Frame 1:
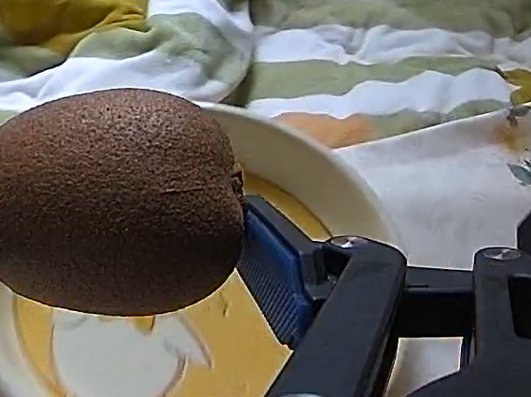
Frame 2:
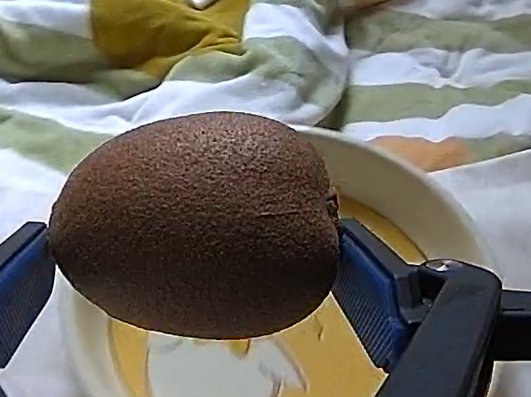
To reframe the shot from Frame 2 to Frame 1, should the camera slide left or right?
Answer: right
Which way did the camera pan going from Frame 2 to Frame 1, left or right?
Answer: right
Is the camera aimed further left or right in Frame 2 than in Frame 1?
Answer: left
